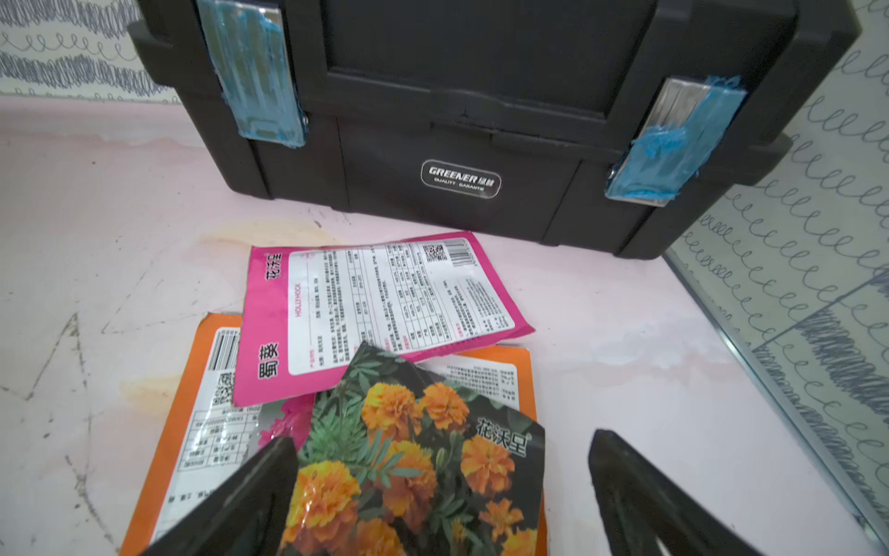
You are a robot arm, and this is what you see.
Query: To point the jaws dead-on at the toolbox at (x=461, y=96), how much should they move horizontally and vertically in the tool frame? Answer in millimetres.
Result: right by 11 millimetres, then up by 92 millimetres
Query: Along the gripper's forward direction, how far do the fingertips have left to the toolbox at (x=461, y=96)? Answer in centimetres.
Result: 14.8 centimetres
